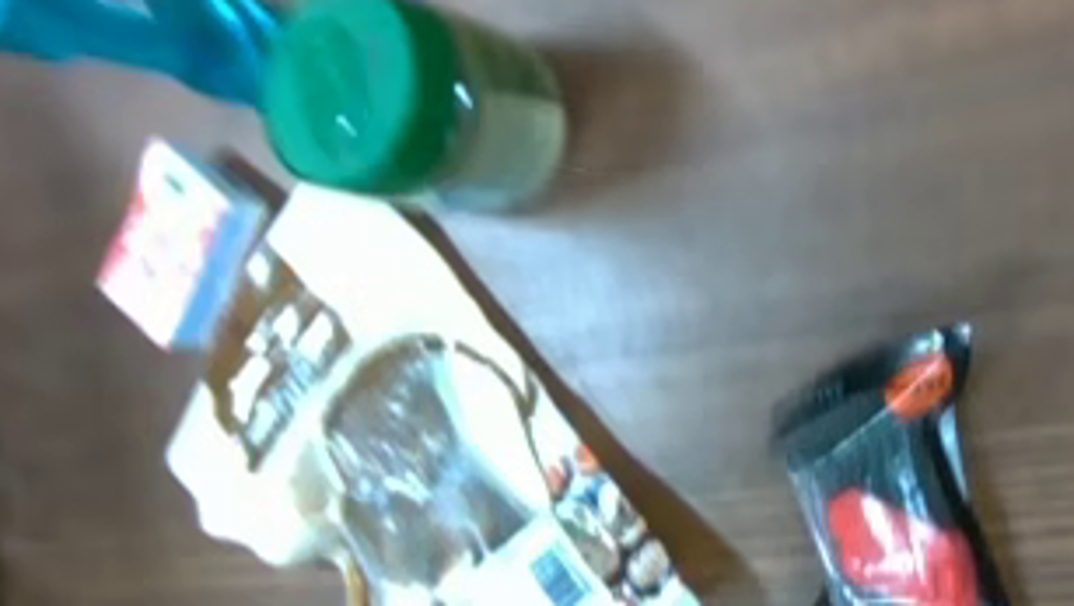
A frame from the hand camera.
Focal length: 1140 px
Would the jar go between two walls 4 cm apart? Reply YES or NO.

NO

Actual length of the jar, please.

9.6 cm

